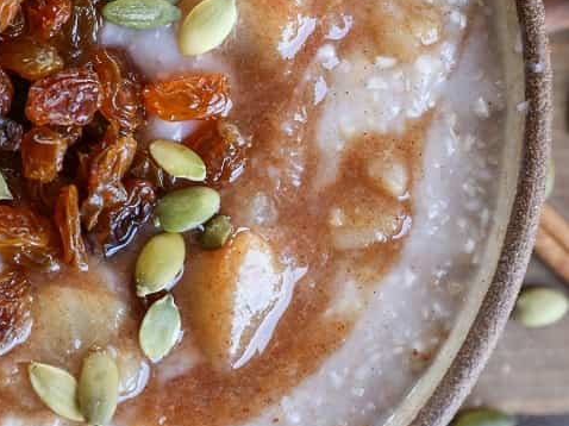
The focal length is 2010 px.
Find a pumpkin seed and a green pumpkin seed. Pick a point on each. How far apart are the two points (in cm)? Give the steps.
Pumpkin seed: at (142, 11), depth ≈ 29.1 cm
Green pumpkin seed: at (98, 388), depth ≈ 28.9 cm
Gap across the image ≈ 5.5 cm
Depth gap = 29.1 − 28.9 = 0.2 cm
Straight-line distance = √(gap across the image² + depth gap²) = √(5.5² + 0.2²) = 5.5 cm
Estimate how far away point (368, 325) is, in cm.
29.7
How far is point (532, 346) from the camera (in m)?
0.35
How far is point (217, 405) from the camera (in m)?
0.29
